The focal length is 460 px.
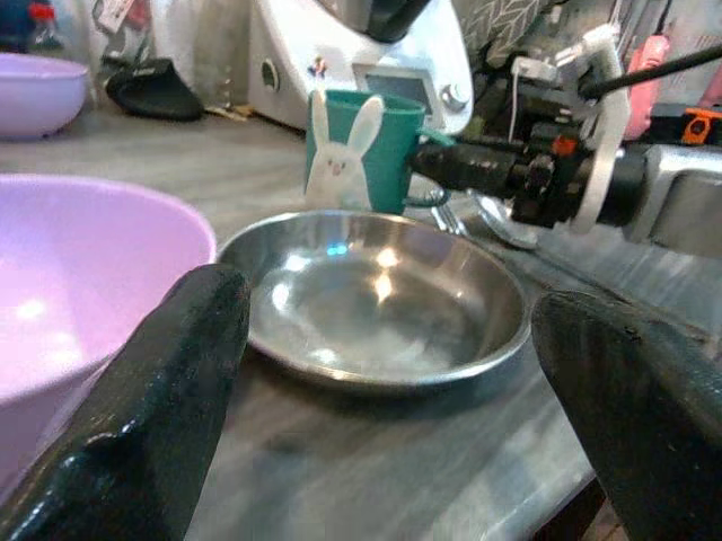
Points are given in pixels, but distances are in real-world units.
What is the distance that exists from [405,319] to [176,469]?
0.180 m

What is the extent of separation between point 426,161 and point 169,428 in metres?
0.255

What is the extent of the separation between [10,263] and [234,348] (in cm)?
14.5

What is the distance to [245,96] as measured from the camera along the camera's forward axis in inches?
25.41

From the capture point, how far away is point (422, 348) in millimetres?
219

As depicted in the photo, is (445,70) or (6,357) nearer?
(6,357)

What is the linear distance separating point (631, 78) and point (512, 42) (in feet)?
2.118

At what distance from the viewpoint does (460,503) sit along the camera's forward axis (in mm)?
152

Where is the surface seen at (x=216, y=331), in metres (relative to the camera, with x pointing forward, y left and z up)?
(0.078, 0.025, -0.011)

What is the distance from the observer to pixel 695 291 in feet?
1.063

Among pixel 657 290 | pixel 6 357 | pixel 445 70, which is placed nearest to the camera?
pixel 6 357

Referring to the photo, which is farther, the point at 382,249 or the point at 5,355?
the point at 382,249

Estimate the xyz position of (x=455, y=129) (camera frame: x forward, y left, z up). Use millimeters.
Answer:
(605, -119, 183)

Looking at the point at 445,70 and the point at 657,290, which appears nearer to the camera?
the point at 657,290

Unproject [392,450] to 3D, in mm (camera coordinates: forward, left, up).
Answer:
(167, -10, -67)

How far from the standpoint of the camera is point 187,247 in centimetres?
17.6

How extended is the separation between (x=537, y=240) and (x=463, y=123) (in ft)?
0.979

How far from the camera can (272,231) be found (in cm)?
25.1

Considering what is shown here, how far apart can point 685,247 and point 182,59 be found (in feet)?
1.952

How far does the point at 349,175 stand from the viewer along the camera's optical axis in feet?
0.969

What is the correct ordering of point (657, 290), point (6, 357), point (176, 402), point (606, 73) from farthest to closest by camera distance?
point (657, 290)
point (606, 73)
point (6, 357)
point (176, 402)

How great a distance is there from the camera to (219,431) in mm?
84

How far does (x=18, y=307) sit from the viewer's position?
17.7 cm
